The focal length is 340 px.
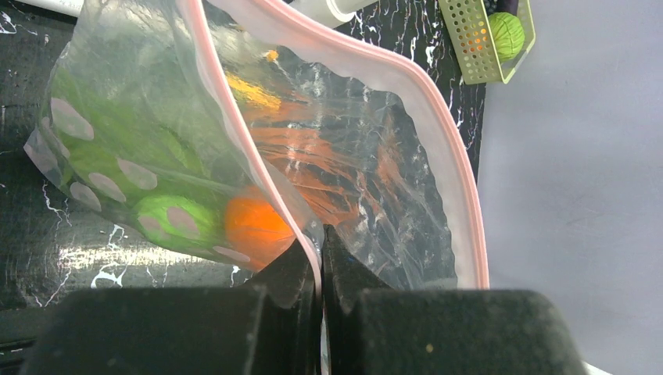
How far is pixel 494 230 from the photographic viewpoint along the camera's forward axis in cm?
81.5

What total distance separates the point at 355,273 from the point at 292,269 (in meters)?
0.017

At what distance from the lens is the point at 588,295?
669 millimetres

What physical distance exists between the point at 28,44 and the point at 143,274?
22.6 centimetres

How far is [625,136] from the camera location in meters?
0.643

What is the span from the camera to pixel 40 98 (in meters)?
0.285

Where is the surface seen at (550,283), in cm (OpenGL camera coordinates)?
(48.6, -19.9, -72.1)

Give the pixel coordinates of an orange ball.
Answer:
(253,226)

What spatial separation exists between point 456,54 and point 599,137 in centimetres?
33.1

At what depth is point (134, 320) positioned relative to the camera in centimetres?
3.1

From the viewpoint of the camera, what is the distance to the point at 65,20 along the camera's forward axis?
0.292m

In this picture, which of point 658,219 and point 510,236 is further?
point 510,236

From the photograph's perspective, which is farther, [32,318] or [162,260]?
[162,260]

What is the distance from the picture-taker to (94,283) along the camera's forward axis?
0.318m

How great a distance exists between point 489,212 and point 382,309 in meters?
0.890

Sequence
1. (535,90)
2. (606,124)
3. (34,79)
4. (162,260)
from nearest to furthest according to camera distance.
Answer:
(34,79) < (162,260) < (606,124) < (535,90)

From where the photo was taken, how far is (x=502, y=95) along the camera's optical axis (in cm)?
81.6

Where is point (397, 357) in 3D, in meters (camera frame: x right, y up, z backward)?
(0.006, -0.015, -0.029)
